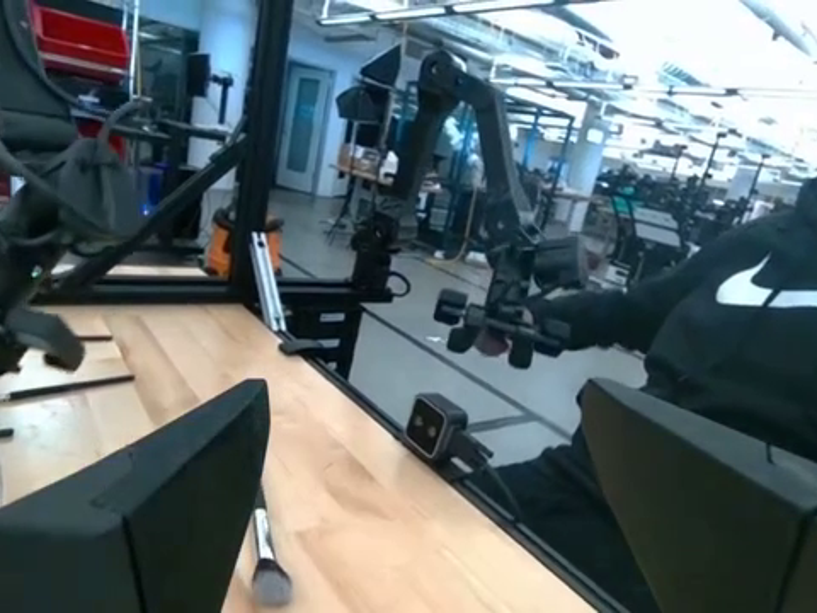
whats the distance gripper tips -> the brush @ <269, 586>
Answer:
267 mm
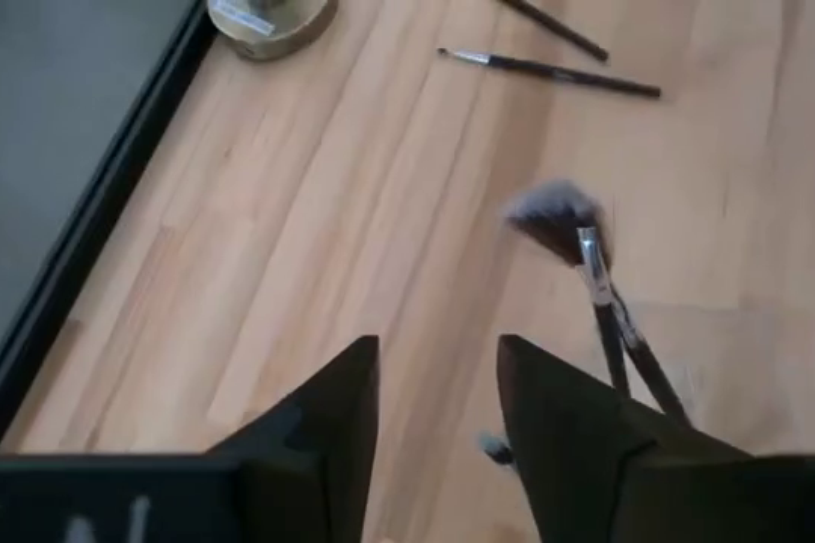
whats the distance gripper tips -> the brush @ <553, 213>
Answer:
188 mm
